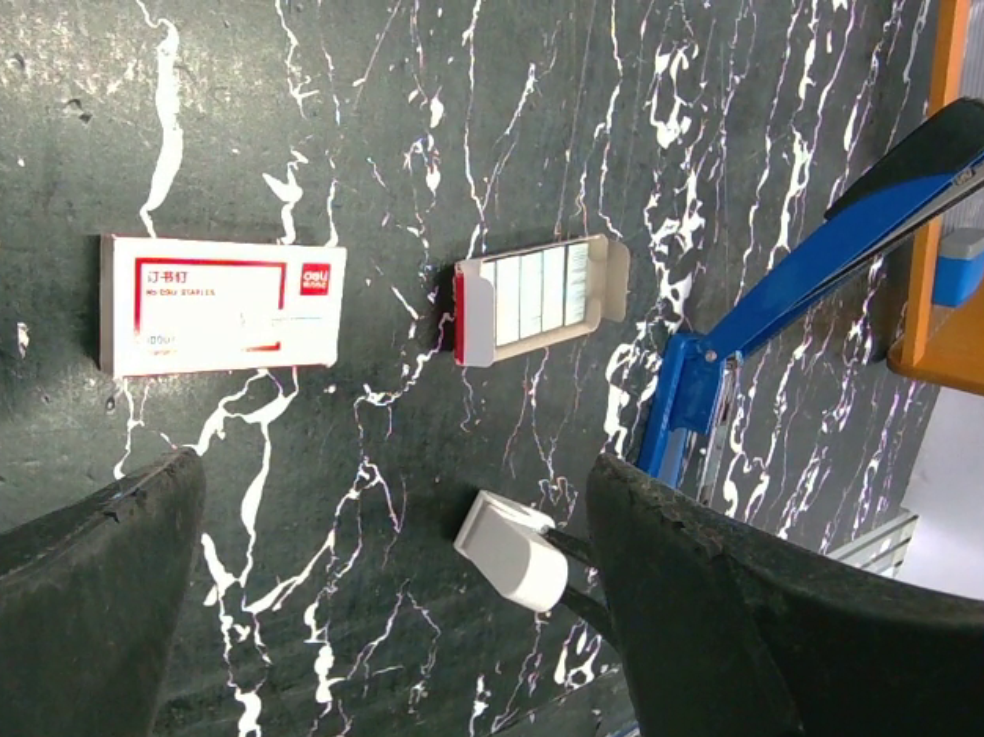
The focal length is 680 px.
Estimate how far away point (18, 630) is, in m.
0.078
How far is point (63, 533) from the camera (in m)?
0.094
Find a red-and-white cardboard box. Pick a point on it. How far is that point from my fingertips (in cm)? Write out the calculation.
Where the fingertips would meet: at (393, 464), depth ~ 14.9 cm
Red-and-white cardboard box: at (214, 305), depth ~ 18.9 cm
Ahead = object depth - fingertip depth = 18.9 - 14.9 = 4.0 cm
Right of the fingertips ~ -5.0 cm
Down from the fingertips ~ -3.9 cm
Distance = sqrt(ahead**2 + right**2 + down**2) = sqrt(4.0**2 + (-5.0)**2 + (-3.9)**2) = 7.5 cm
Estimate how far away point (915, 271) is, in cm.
48.6
